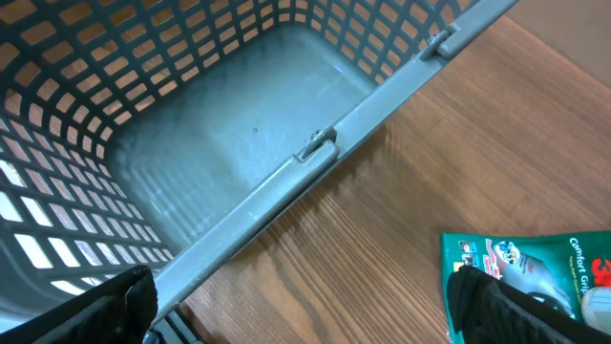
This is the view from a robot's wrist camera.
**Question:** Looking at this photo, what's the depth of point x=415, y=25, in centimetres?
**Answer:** Relative to the camera, point x=415, y=25 sits at a depth of 35.6 centimetres.

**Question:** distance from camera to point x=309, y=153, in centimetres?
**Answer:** The estimated depth of point x=309, y=153 from the camera is 17.3 centimetres.

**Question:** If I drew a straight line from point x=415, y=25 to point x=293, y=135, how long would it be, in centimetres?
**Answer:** The distance from point x=415, y=25 to point x=293, y=135 is 21.1 centimetres.

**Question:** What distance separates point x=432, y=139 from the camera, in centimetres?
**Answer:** From the viewpoint of this photo, point x=432, y=139 is 48.4 centimetres away.

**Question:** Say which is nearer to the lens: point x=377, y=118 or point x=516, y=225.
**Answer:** Between point x=377, y=118 and point x=516, y=225, the one that comes first in depth is point x=377, y=118.

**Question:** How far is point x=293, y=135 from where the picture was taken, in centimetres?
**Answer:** Looking through the camera, point x=293, y=135 is about 45.7 centimetres away.

